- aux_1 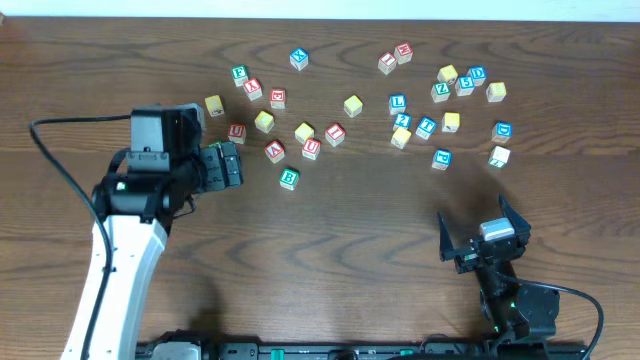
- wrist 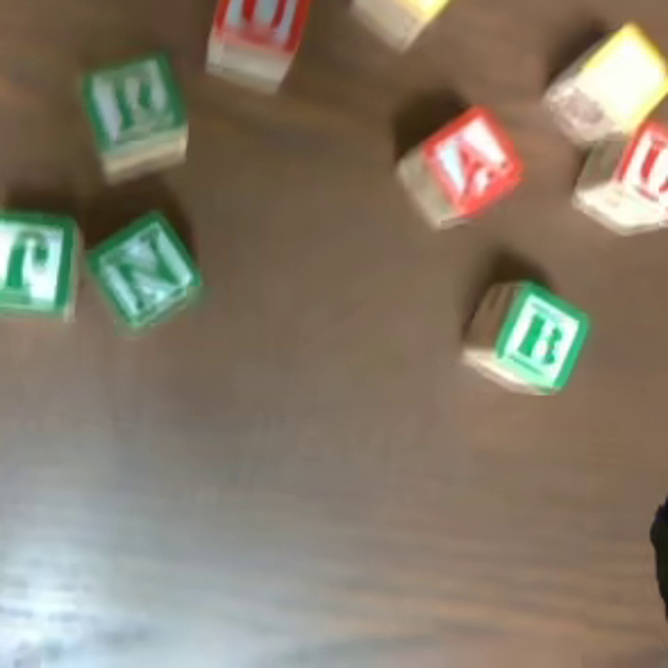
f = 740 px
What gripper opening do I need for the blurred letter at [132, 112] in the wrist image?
3.0 cm.
